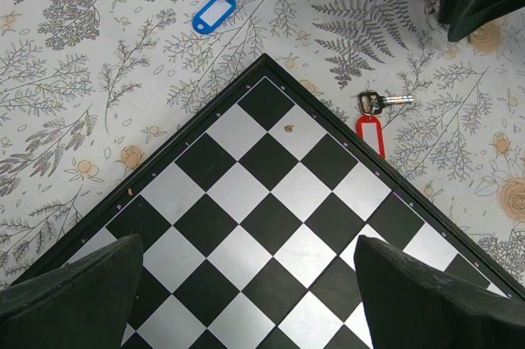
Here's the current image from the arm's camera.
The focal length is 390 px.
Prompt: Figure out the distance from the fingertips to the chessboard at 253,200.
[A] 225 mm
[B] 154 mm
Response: B

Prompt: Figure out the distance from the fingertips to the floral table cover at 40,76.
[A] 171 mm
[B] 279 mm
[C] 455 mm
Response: B

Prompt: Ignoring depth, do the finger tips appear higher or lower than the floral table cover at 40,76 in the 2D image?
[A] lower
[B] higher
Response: A

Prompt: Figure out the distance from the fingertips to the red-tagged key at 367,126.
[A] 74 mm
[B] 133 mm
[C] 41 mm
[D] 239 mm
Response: D

